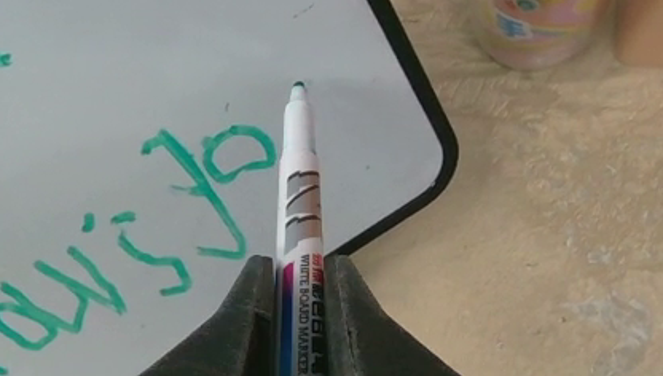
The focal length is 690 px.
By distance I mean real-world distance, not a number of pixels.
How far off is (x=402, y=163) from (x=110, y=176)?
95mm

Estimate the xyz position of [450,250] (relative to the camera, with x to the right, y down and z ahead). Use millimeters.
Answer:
(46, 25, 272)

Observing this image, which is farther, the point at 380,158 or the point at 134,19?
the point at 380,158

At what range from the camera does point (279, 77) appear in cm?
20.1

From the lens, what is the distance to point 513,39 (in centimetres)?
25.0

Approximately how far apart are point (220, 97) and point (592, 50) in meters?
0.161

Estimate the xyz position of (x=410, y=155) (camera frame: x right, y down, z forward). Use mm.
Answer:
(26, -11, 234)

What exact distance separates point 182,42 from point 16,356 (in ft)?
0.410

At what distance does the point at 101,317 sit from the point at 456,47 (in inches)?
6.88

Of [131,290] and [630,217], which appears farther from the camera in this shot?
[630,217]

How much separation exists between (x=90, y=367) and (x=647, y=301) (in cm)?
20.4

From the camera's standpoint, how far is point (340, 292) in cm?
11.9

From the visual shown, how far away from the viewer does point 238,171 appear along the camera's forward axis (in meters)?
0.217

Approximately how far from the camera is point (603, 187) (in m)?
0.269

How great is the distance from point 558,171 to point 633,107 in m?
0.039

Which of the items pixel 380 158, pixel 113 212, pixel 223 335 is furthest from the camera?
pixel 380 158

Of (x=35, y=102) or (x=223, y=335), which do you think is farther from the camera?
(x=35, y=102)

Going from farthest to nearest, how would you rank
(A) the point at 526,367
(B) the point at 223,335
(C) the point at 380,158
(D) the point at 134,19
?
(A) the point at 526,367, (C) the point at 380,158, (D) the point at 134,19, (B) the point at 223,335

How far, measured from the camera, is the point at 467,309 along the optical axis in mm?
266

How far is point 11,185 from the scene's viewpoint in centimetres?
19.4

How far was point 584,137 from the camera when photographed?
27.4 cm

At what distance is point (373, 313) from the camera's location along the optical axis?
0.357 ft

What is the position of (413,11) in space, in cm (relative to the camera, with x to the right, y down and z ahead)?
(3.4, -7.4, 29.5)
